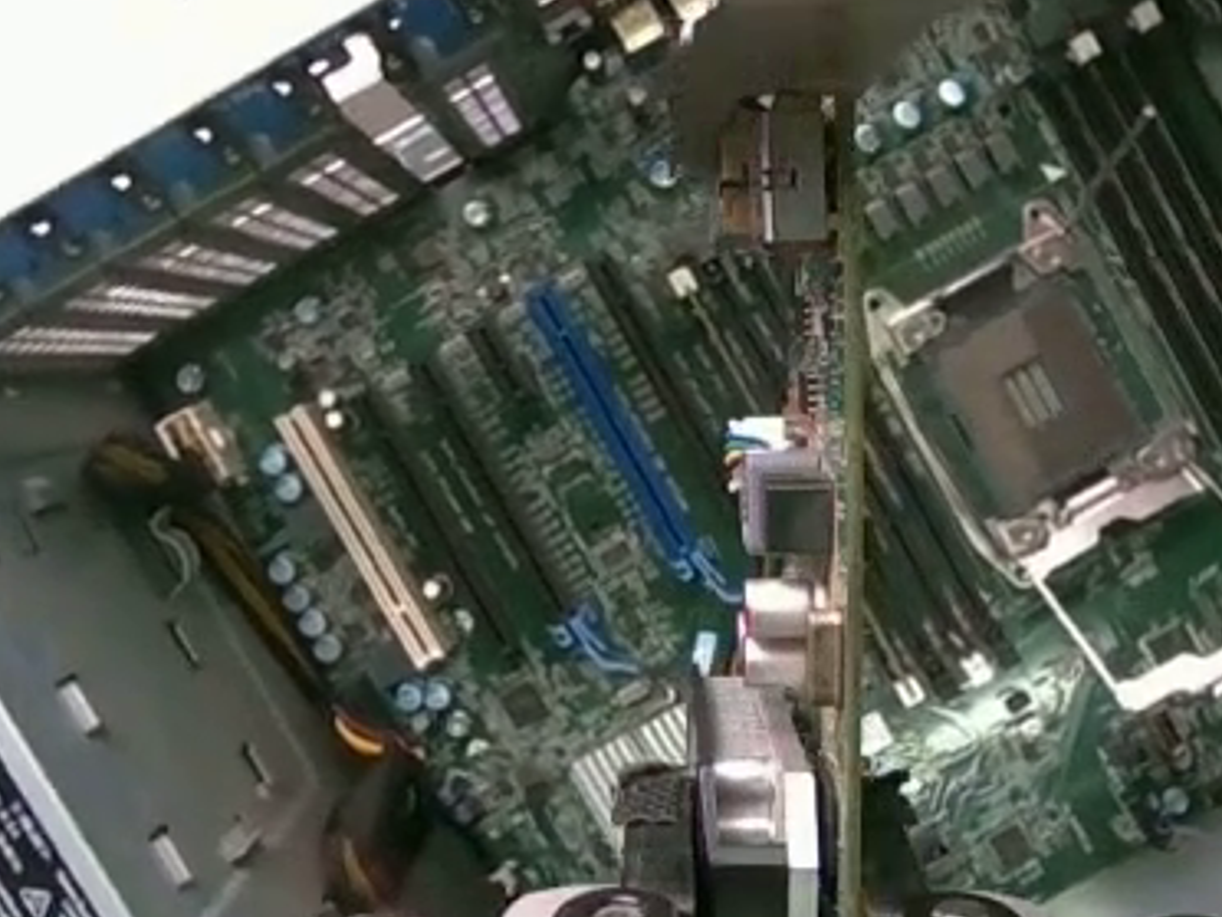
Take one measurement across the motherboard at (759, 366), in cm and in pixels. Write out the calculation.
Real span: about 29.2 cm
Opposite edges: (582, 68), (1067, 881)
Span in the image = sqrt((1067 - 582)^2 + (881 - 68)^2) = 947 px
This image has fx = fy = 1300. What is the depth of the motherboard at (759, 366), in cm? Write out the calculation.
Distance = focal length * real span / span in the image = 1300 * 29.2 / 947 = 40.1 cm
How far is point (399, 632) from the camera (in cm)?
38.1
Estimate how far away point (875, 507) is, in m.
0.395
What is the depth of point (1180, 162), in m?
0.392
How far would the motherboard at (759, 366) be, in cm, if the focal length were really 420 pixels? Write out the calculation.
Distance = focal length * real span / span in the image = 420 * 29.2 / 947 = 13.0 cm
